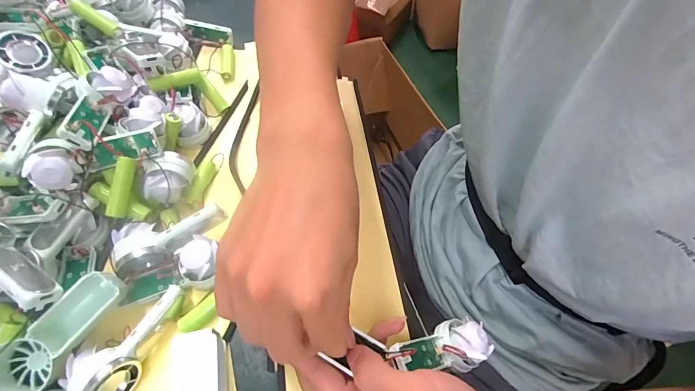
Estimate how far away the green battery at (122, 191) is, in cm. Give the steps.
Endpoints: (127, 156), (115, 218)
Actual size ≈ 5.1 cm
Size in the image = √((127 - 115)² + (218 - 156)²) = 63 px
Focal length ≈ 360 px
Depth = focal length · actual size / size in the image = 360 · 5.1 / 63 = 29.1 cm
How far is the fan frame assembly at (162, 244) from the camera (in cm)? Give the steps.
Endpoints: (111, 264), (227, 218)
Actual size ≈ 10.4 cm
Size in the image = √((227 - 111)² + (264 - 218)²) = 125 px
Depth = focal length · actual size / size in the image = 360 · 10.4 / 125 = 30.0 cm
